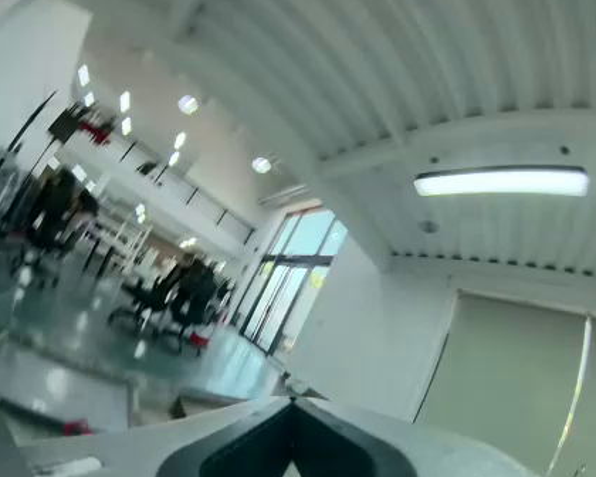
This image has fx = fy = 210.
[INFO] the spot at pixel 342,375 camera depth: 2.66 m
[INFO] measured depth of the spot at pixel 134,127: 5.58 m
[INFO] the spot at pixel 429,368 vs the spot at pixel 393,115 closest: the spot at pixel 393,115
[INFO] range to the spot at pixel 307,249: 5.55 m
